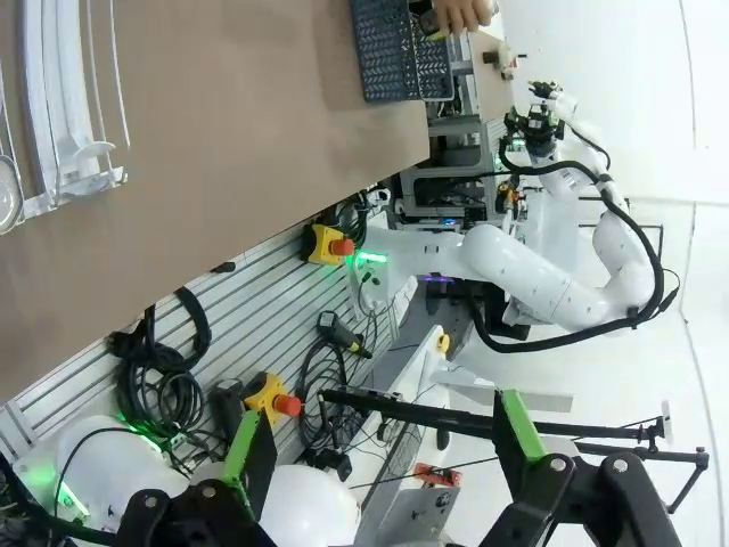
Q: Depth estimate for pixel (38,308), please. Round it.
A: About 30 cm.
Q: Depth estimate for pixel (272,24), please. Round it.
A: About 52 cm.
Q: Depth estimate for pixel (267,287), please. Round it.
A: About 79 cm.
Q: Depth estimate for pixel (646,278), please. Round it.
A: About 72 cm.
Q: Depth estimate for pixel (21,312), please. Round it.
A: About 28 cm.
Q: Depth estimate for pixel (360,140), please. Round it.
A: About 78 cm.
